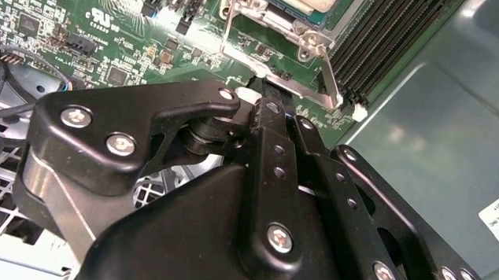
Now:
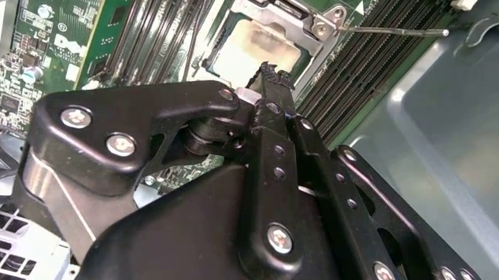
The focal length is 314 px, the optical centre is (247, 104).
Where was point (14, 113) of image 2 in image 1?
[33, 38]
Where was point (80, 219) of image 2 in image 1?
on the gripper
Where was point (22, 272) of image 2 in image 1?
hidden
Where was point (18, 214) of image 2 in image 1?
hidden
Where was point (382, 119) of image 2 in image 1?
[450, 39]
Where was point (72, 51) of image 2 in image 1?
out of view
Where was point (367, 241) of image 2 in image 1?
on the gripper
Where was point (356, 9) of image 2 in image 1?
out of view
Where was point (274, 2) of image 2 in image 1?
out of view
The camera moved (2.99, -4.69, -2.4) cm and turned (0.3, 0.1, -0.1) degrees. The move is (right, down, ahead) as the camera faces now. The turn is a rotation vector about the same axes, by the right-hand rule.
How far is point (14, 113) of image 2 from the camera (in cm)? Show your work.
Match in image 1: (33, 38)
Lens distortion: small
Without the rotation = (33, 38) rotated by (-0.3, -0.1, 0.1) degrees = (33, 39)
Disparity in y = 39 - 113 = -74 px
Pixels from centre = 39 - 104 = -65 px
Depth = (focal length × move down - pixels from centre × move ahead) / disparity = (314 × (-4.69) - (-65) × (-2.4)) / (-74) = (-1472.66 - 156) / (-74) = -1628.66 / (-74) = 22.0 cm
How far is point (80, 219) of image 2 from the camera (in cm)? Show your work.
Match in image 1: it moves with the camera, so can't triangulate
Depth by eye ≈ 6.1 cm
